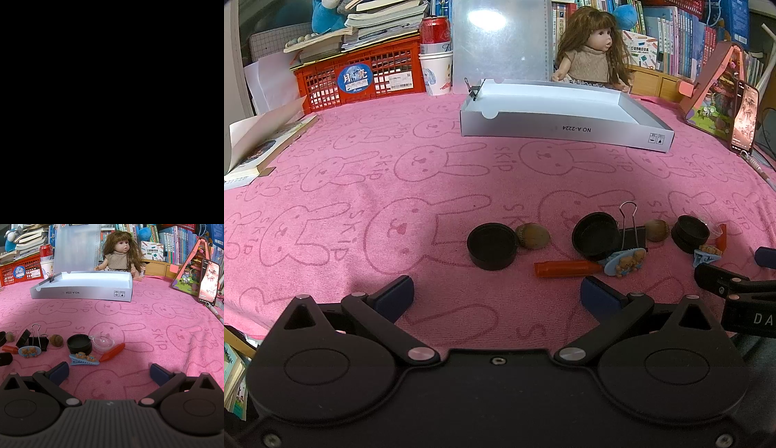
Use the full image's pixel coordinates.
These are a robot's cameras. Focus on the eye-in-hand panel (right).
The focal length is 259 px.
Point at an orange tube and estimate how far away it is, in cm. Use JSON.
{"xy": [565, 268], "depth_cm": 15.8}
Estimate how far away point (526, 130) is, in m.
0.310
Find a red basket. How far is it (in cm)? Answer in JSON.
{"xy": [362, 81], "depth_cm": 51.5}
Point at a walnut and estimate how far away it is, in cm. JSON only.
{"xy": [533, 235], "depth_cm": 17.3}
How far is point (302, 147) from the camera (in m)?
0.339
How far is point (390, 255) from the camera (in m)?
0.174
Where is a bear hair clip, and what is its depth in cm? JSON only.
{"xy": [626, 262], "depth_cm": 15.5}
